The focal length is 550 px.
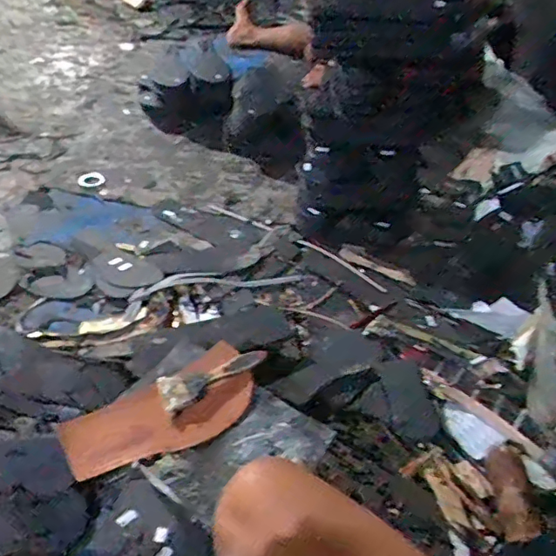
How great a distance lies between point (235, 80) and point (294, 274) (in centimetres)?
70.3

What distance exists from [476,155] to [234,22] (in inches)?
53.20

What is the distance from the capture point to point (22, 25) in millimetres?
2063

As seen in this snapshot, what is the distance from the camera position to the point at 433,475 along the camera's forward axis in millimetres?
745

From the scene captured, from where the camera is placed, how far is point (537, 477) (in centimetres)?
76.9

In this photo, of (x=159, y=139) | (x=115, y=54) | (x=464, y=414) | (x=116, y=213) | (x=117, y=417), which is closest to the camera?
(x=117, y=417)

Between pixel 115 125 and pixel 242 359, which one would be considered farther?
pixel 115 125

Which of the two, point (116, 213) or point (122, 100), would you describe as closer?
point (116, 213)

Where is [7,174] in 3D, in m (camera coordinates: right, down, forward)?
(-0.628, -0.240, 1.272)

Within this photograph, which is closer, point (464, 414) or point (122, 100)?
point (464, 414)

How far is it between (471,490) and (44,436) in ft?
1.873

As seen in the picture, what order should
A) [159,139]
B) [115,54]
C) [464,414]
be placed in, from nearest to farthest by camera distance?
[464,414] < [159,139] < [115,54]

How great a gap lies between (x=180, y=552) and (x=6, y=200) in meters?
0.868

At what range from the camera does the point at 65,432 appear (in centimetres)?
68.6

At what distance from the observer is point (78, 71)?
1751 millimetres

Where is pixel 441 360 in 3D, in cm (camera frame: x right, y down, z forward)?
(26.0, 13.1, 87.1)

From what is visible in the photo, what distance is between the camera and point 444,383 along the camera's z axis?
843mm

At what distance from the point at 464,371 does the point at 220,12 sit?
2060 millimetres

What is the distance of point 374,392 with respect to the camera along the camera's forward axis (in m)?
0.844

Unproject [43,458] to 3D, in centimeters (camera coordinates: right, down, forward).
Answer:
(-29.8, 23.0, 69.6)

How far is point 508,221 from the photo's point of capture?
1.104 metres

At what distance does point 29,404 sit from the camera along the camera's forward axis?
762mm

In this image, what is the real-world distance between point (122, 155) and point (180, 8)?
4.571 feet
